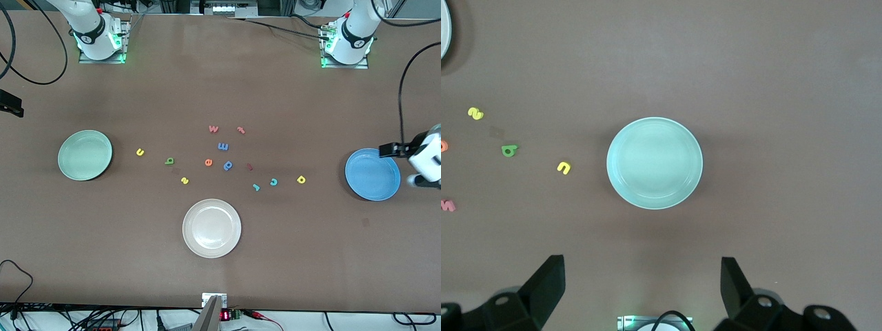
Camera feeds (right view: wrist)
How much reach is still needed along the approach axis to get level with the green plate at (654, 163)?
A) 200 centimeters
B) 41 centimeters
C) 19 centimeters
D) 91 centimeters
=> B) 41 centimeters
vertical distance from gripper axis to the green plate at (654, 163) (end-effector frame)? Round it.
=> up: 2 centimeters
